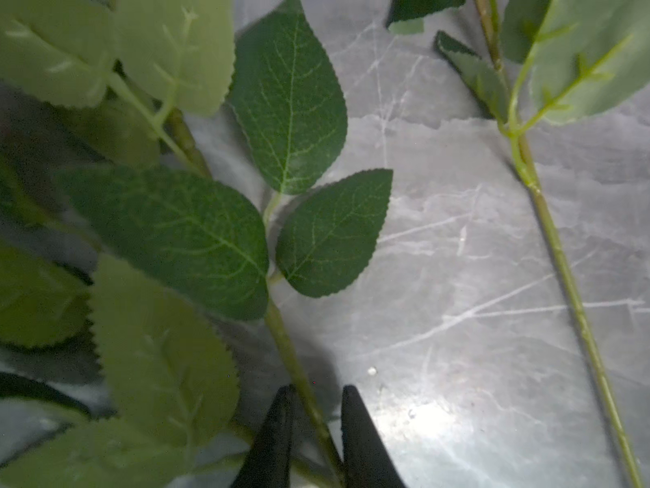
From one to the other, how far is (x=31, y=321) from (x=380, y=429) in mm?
115

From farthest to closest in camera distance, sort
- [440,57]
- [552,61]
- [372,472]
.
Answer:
1. [440,57]
2. [552,61]
3. [372,472]

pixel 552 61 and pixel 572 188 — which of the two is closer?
pixel 552 61

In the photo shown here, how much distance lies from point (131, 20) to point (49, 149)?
0.161 ft

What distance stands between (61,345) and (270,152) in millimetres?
88

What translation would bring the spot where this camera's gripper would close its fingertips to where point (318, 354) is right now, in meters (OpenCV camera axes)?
(0.000, -0.014, 0.005)

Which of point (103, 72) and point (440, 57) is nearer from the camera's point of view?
point (103, 72)

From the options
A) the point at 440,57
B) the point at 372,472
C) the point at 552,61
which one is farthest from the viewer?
the point at 440,57

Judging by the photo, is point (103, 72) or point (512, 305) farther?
point (512, 305)

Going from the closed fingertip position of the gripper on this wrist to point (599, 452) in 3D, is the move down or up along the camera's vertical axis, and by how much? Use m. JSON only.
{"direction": "down", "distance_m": 0.032}

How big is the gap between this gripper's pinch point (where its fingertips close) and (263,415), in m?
0.020

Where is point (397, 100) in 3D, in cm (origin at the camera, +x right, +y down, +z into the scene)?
(2.9, -5.3, 10.9)

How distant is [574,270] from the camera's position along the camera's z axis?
4.73 inches

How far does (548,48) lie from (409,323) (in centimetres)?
9.7

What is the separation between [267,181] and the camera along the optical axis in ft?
0.293

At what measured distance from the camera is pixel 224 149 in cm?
9.7

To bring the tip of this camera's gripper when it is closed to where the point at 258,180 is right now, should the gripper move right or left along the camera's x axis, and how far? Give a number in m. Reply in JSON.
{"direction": "left", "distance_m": 0.022}

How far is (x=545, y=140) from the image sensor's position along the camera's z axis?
0.395 ft

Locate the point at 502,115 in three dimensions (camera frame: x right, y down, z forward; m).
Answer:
(0.070, -0.047, 0.109)

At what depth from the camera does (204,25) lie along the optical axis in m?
0.073

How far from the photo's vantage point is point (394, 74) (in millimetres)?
109

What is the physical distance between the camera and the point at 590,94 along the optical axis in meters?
0.091

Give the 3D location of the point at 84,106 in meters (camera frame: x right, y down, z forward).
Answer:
(-0.065, -0.034, 0.072)

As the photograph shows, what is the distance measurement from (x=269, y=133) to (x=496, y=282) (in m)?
0.104

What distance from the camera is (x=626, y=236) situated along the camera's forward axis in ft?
0.412

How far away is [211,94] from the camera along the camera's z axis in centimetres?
7.6
